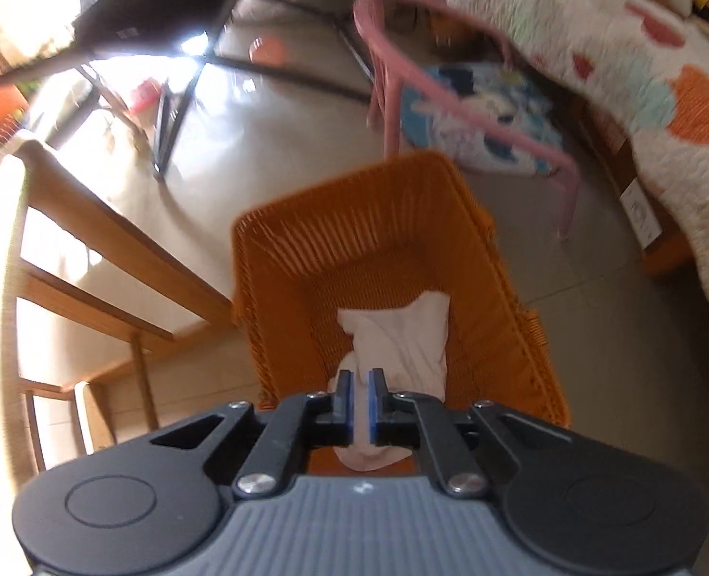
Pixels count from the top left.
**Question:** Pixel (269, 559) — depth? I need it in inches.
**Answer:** ~1.5 in.

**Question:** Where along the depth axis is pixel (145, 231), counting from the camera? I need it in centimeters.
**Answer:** ~68.5 cm.

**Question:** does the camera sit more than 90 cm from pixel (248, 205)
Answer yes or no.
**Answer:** No.

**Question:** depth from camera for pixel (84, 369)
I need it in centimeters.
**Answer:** ~57.6 cm.

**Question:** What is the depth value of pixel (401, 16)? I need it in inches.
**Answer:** ~31.9 in.

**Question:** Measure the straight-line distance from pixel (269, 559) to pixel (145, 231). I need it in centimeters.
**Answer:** ~80.3 cm.

